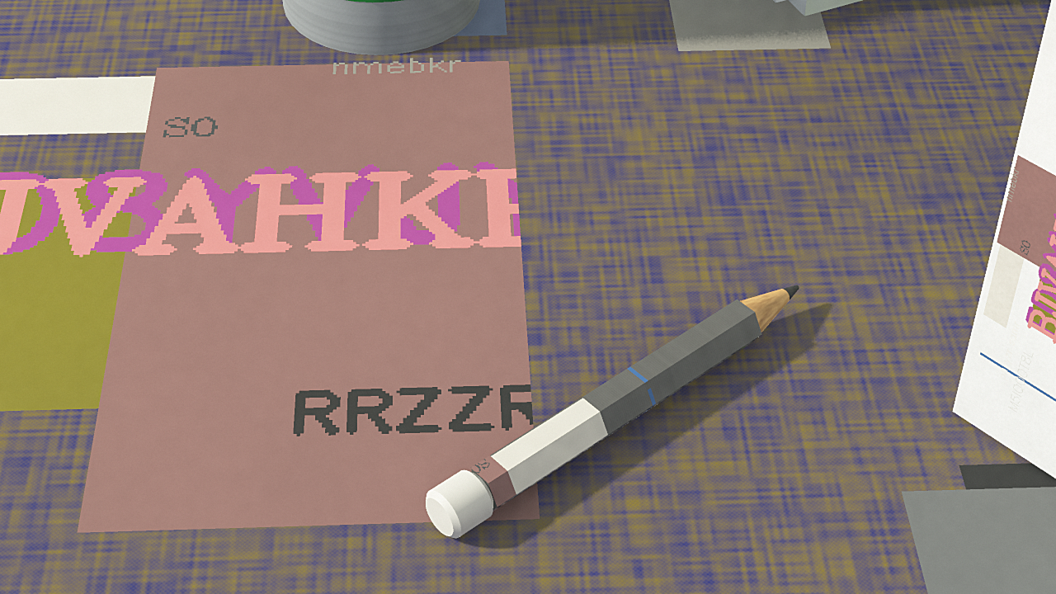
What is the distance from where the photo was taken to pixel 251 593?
0.32 m

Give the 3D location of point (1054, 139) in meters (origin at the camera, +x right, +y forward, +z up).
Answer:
(0.087, 0.305, 0.026)

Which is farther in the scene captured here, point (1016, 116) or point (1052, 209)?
point (1016, 116)

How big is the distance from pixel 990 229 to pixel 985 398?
0.202 ft

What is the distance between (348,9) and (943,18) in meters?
0.15

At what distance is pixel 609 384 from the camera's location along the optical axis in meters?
0.35

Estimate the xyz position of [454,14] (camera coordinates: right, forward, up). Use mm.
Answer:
(-18, 444, 68)

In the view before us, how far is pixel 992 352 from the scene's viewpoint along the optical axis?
13.37 inches

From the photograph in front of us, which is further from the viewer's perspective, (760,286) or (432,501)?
(760,286)

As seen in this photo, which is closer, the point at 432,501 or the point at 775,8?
the point at 432,501

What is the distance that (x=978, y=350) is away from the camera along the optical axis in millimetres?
342

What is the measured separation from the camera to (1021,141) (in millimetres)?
310

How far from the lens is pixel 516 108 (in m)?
0.43

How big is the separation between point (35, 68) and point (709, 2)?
0.541 feet

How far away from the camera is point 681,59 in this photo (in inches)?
17.38

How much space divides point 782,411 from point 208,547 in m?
0.11

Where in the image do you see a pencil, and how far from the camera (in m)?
(599, 414), 0.343 m

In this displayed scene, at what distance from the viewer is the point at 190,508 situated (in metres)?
0.34
